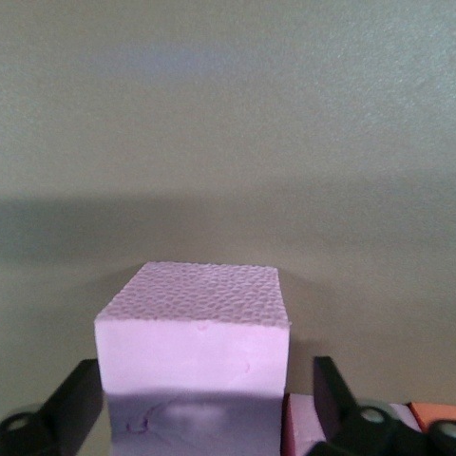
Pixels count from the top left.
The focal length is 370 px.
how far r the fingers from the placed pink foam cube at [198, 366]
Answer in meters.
0.053 m

